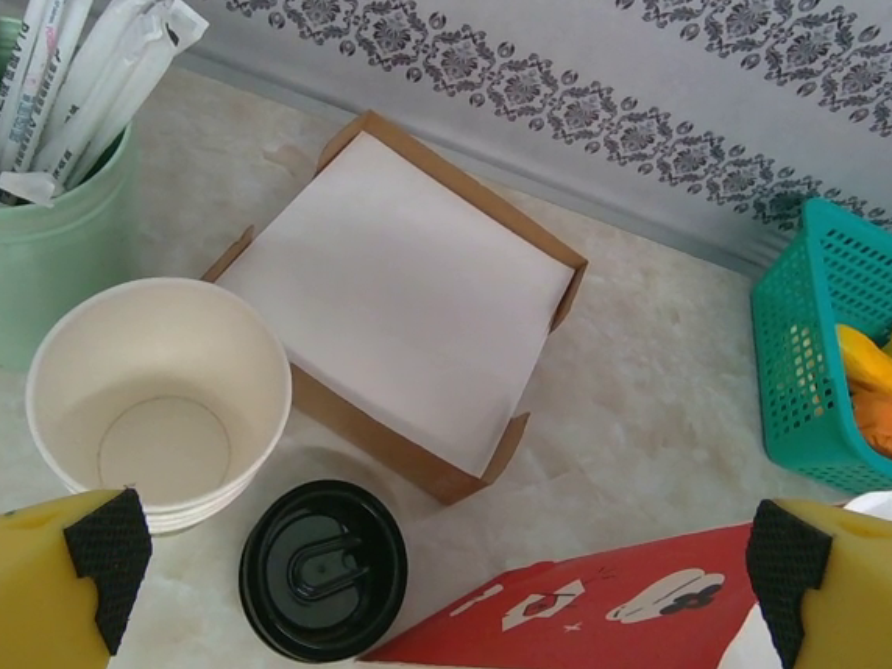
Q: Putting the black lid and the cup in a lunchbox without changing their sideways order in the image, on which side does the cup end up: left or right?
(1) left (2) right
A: 1
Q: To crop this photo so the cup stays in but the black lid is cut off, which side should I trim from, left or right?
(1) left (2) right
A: 2
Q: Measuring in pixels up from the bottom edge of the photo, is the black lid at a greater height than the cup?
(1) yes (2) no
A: 2
